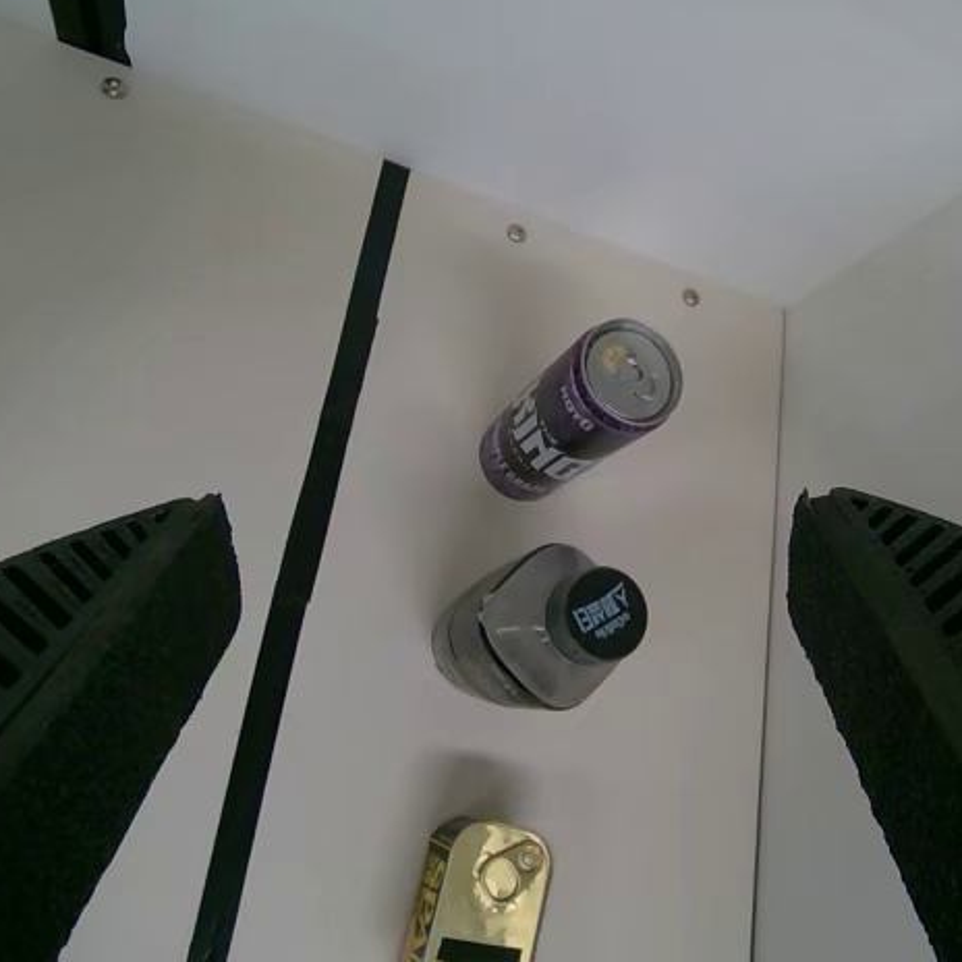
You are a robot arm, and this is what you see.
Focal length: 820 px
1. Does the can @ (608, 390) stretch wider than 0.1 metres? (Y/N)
N
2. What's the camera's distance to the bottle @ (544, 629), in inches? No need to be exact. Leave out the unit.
14
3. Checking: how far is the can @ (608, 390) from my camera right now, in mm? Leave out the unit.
382
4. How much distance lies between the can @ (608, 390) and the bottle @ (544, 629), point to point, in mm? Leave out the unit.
113
